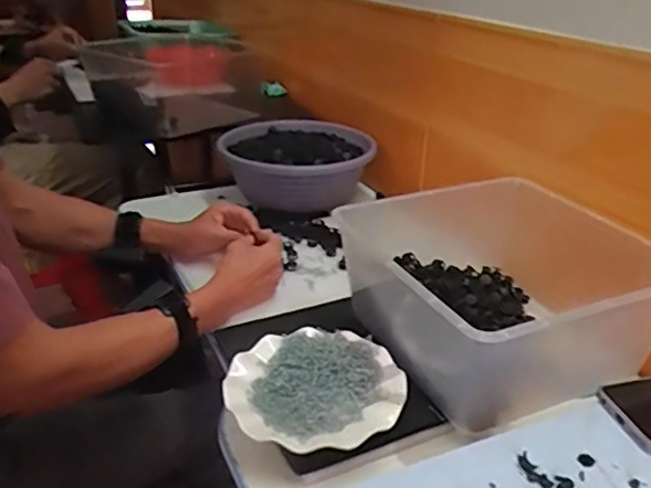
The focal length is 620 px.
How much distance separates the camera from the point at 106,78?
1.347m

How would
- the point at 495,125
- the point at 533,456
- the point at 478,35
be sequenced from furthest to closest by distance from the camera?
the point at 495,125 → the point at 478,35 → the point at 533,456

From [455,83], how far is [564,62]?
0.161 m

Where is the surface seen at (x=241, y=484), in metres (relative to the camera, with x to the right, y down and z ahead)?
(-0.077, 0.219, 0.563)

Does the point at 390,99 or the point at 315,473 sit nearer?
the point at 315,473

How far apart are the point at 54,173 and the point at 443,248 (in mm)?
985

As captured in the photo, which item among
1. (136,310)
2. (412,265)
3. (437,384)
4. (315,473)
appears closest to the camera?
(315,473)

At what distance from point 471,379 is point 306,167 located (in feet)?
1.747

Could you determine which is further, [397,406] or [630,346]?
[630,346]

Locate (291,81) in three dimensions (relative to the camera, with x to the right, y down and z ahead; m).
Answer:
(-0.083, -0.397, 1.504)

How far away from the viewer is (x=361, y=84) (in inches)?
64.51

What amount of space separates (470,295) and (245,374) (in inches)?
11.79

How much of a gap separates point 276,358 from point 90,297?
20.77 inches

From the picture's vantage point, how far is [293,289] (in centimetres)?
84.1

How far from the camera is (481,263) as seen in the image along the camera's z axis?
86.6cm

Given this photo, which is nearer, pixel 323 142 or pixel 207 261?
pixel 207 261

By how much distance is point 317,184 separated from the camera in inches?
41.62

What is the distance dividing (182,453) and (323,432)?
320 mm

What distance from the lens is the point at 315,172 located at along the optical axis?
1043mm

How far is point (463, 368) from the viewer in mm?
619

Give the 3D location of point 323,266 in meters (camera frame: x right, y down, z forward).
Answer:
(-0.003, 0.035, 0.955)

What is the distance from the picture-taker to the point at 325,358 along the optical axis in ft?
2.219

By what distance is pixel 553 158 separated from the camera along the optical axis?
3.355 ft
